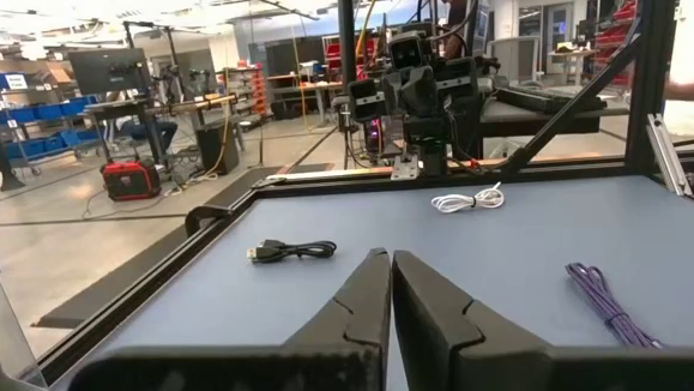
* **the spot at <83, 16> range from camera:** 4536 millimetres
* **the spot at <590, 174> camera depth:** 611 millimetres
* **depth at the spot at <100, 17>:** 4563 millimetres
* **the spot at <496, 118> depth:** 1067 millimetres
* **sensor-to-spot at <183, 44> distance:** 4758 millimetres
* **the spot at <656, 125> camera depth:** 593 millimetres
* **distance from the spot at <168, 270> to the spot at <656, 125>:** 752 millimetres
